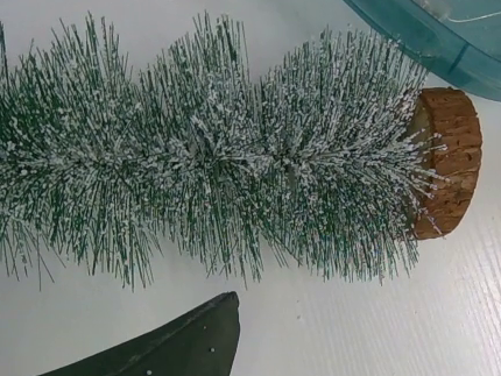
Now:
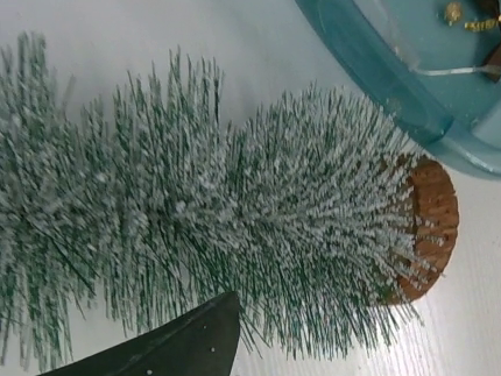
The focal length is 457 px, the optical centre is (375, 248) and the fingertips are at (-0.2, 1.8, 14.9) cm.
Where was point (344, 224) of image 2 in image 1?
[362, 147]
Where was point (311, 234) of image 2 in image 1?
[331, 157]
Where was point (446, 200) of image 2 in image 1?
[466, 121]
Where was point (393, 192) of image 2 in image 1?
[407, 116]
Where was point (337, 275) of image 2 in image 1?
[361, 195]
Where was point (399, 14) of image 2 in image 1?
out of view
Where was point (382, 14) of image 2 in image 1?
out of view
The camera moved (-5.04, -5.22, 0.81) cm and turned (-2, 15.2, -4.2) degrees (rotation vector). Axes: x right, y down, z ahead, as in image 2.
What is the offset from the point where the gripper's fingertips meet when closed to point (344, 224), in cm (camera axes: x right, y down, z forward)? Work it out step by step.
Same point in image 1: (362, 147)
Lens distortion: small
Corrected for the turn = (362, 147) rotated by (2, -15.2, 4.2) degrees = (245, 120)
Disparity in y = 120 - 224 = -104 px
Pixels from centre = 120 - 248 = -128 px
Depth = (focal length × move down - pixels from centre × move ahead) / disparity = (457 × (-5.22) - (-128) × 0.81) / (-104) = (-2385.54 - (-103.68)) / (-104) = -2281.86 / (-104) = 21.9 cm
Right of the camera = (x - centre x) × depth / focal length = (344 - 375) × 21.9 / 457 = -1.5 cm
Down from the camera = (y - centre y) × depth / focal length = (224 - 248) × 21.9 / 457 = -1.2 cm
Offset = (right, down, depth) - fingertips = (-1.5, -1.2, 21.9) - (-0.2, 1.8, 14.9) = (-1.3, -3.0, 7.0) cm
Between the fingers? no
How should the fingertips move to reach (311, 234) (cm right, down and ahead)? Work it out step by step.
Same point in image 1: (331, 157)
Lens distortion: small
Corrected for the turn = (331, 157) rotated by (2, -15.2, 4.2) degrees = (210, 126)
Disparity in y = 126 - 234 = -108 px
Pixels from centre = 126 - 248 = -122 px
Depth = (focal length × move down - pixels from centre × move ahead) / disparity = (457 × (-5.22) - (-122) × 0.81) / (-108) = (-2385.54 - (-98.82)) / (-108) = -2286.72 / (-108) = 21.2 cm
Right of the camera = (x - centre x) × depth / focal length = (311 - 375) × 21.2 / 457 = -3.0 cm
Down from the camera = (y - centre y) × depth / focal length = (234 - 248) × 21.2 / 457 = -0.6 cm
Offset = (right, down, depth) - fingertips = (-3.0, -0.6, 21.2) - (-0.2, 1.8, 14.9) = (-2.8, -2.4, 6.3) cm
Between the fingers? no
